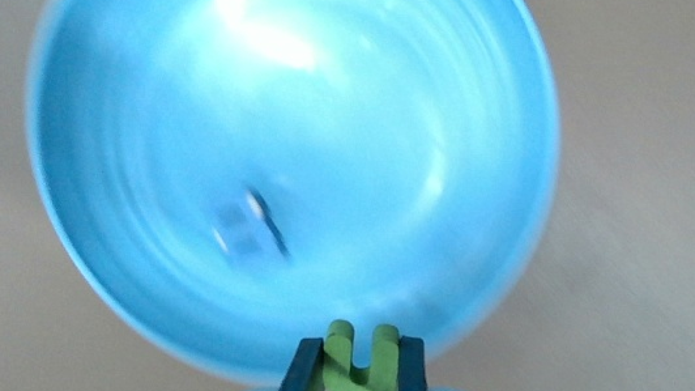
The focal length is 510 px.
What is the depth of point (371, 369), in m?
0.15
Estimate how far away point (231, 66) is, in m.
0.21
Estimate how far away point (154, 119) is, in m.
0.21
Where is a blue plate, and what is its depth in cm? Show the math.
Pixel: (291, 120)
Opposite edges: (33, 161), (552, 78)
Apparent span = √((552 - 33)² + (161 - 78)²) = 526 px
Physical span ≈ 20.0 cm
Depth = focal length · physical span / apparent span = 510 · 20.0 / 526 = 19.4 cm
